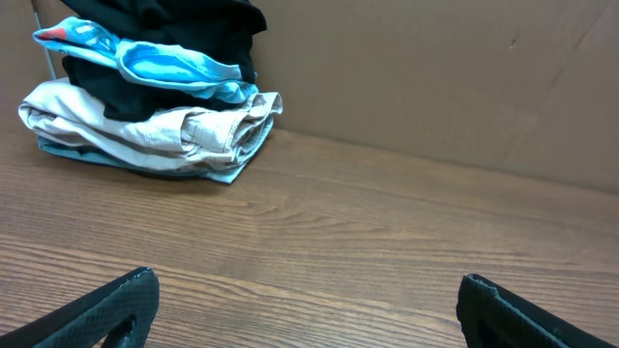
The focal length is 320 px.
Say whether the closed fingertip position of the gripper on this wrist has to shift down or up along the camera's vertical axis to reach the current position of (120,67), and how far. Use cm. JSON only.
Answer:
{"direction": "up", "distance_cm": 14.4}

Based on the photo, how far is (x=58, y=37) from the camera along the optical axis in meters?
0.355

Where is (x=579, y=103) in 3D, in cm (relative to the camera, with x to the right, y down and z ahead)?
(47.1, -12.4, 54.4)

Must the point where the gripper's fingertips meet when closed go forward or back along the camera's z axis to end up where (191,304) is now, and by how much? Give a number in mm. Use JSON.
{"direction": "forward", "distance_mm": 172}

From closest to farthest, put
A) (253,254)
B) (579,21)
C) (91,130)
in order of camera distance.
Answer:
(253,254) < (91,130) < (579,21)

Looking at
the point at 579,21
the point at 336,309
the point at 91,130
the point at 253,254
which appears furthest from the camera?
the point at 579,21

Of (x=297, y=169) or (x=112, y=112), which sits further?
(x=297, y=169)

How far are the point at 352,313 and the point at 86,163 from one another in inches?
15.12

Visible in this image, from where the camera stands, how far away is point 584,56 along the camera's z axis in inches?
19.69

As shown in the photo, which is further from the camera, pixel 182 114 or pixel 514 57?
pixel 514 57

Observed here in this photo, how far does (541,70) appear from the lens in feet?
1.692

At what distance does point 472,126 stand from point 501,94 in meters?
0.070

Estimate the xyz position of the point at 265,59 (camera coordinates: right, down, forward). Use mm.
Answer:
(-80, -202, 551)

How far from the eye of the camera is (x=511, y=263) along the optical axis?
0.391 metres

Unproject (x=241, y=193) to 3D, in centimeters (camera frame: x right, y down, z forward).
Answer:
(-9.2, 2.5, 41.6)

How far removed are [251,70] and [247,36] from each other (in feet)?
0.148

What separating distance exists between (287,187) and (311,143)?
164 mm

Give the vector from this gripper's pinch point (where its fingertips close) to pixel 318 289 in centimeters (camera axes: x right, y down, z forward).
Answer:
(0.9, 7.8, 21.0)

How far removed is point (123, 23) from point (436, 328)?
1.504 ft

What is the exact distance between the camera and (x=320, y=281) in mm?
314

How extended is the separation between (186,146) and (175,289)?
16.1 cm

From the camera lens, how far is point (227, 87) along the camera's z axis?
15.27 inches

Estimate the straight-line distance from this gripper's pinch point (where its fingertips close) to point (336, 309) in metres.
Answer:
0.215

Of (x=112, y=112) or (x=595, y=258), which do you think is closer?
(x=112, y=112)

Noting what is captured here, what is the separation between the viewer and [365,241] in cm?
37.8

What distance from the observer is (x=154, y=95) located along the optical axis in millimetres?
352

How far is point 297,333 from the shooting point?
0.861 feet
